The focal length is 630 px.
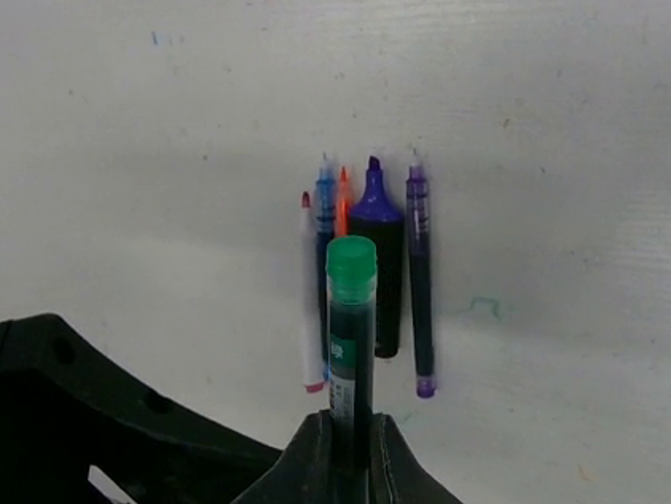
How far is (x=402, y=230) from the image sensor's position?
28.7cm

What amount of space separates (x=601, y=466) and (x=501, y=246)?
115mm

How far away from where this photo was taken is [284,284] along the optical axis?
34.4cm

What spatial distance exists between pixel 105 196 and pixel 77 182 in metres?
0.025

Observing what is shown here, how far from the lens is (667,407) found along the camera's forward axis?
0.257m

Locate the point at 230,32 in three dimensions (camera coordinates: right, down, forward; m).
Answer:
(-0.050, -0.105, 0.314)

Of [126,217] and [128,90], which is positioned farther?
[126,217]

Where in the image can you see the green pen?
[351, 318]

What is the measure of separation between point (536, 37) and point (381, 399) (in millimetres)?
191

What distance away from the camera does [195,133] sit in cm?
34.3

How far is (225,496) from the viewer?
0.195 m

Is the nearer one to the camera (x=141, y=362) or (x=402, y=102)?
(x=402, y=102)

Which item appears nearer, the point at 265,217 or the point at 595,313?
the point at 595,313

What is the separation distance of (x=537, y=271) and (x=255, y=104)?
0.158 m

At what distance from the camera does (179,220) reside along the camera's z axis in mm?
369

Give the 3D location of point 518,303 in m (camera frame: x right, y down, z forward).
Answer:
(0.082, 0.023, 0.278)

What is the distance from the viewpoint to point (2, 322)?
17.2 centimetres

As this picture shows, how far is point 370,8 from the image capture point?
0.274 metres
